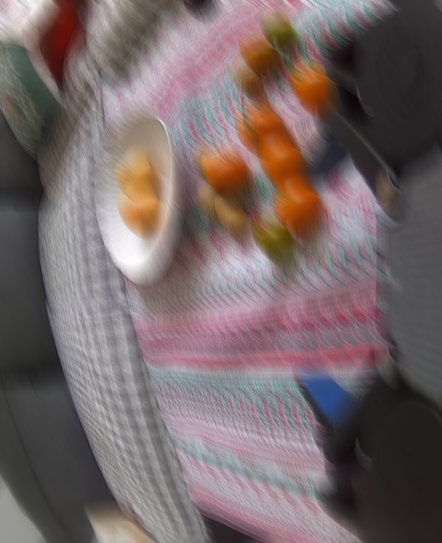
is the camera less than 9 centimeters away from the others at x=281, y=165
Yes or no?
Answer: No.
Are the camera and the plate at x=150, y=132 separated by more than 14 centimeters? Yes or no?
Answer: Yes.
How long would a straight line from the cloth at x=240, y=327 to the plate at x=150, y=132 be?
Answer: Roughly 24.7 centimeters.
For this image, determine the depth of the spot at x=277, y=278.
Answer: Roughly 23.3 centimeters.
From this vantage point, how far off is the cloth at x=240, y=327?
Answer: Roughly 26.9 centimeters.
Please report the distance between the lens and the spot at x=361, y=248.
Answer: Roughly 18.0 centimeters.
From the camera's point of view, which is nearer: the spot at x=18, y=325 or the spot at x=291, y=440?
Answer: The spot at x=291, y=440.
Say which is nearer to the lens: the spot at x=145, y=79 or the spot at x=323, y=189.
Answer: The spot at x=323, y=189.
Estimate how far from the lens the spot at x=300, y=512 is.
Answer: Roughly 24.3 centimeters.
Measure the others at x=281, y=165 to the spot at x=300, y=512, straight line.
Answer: Roughly 36.2 centimeters.
